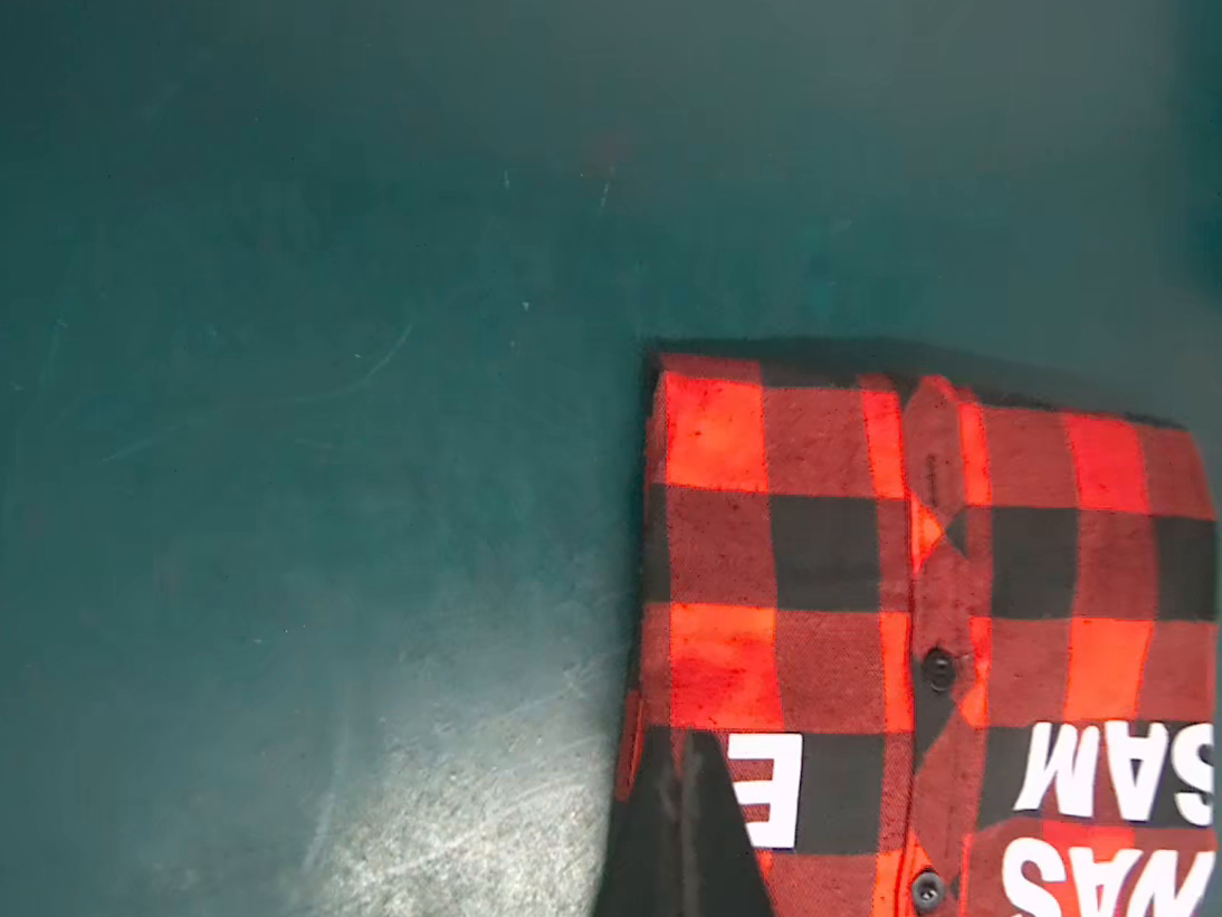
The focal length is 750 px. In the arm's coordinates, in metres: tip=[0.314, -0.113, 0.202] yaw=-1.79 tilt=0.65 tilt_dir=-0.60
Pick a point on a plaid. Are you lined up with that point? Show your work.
Plaid: at (929, 560)
Spot straight below the gripper: (533, 588)
Gap right in the image ≈ 0.139 m
Gap up in the image ≈ 0.009 m
Image right, in the arm's axes = (cos(yaw), sin(yaw)) = (cos(-1.79), sin(-1.79)) = (-0.217, -0.976)
Image up, in the arm's axes = (-sin(yaw), cos(yaw)) = (0.976, -0.217)
Move = gap right · image right + gap up · image up = 0.139 · (-0.217, -0.976) + 0.009 · (0.976, -0.217) = (-0.021, -0.138) m
New position = tip + move = (0.314, -0.113) + (-0.021, -0.138) = (0.293, -0.251) m
Distance to move = √((-0.021)² + (-0.138)²) = 0.140 m
Lined up (within 0.02 m)? 0.140 ≥ 0.02, so no
